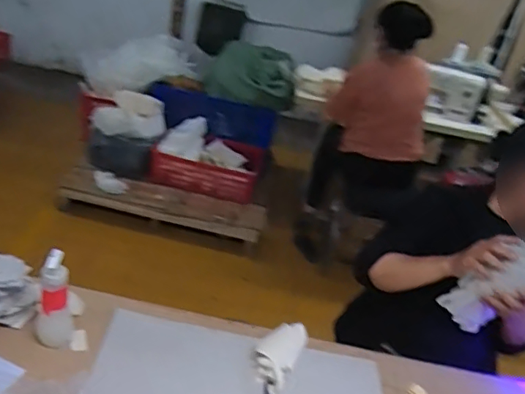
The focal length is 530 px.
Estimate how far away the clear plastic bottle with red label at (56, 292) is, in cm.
104.8
